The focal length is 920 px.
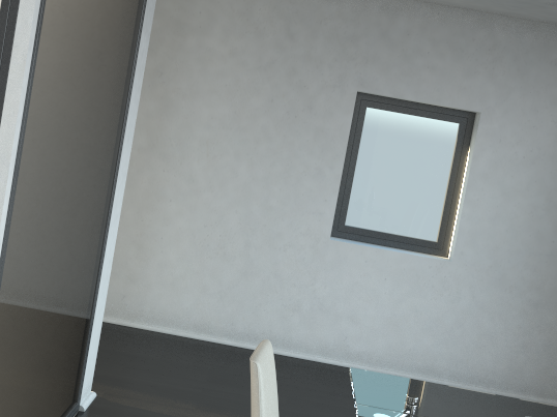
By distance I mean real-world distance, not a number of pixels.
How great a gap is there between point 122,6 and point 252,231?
2.83 m

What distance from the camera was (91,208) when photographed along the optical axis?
430 centimetres

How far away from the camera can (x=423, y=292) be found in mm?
6726

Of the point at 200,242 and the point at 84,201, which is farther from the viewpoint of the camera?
the point at 200,242

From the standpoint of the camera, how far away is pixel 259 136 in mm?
6658

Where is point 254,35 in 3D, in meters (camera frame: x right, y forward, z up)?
(-0.18, 6.59, 1.25)

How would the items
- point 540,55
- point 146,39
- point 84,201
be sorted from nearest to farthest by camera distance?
point 84,201, point 146,39, point 540,55

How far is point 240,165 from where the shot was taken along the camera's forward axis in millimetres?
6682

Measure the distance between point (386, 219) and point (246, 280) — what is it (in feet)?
3.75

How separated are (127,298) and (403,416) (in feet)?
12.5

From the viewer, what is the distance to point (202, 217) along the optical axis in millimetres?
6727

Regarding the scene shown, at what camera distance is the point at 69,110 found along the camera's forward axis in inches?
141

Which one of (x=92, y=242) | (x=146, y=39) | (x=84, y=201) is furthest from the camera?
(x=146, y=39)

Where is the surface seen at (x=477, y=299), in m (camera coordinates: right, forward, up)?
(1.45, 6.72, -0.66)

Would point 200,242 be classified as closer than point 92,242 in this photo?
No

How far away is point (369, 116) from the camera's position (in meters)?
6.83

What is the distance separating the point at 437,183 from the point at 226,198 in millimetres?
1580

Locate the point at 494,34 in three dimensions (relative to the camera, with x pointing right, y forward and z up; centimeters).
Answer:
(154, 654, 124)

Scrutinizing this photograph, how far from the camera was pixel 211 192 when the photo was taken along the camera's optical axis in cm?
671

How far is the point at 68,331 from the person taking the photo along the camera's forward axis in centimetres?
430

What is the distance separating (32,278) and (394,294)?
371cm

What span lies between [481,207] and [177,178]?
2.22m
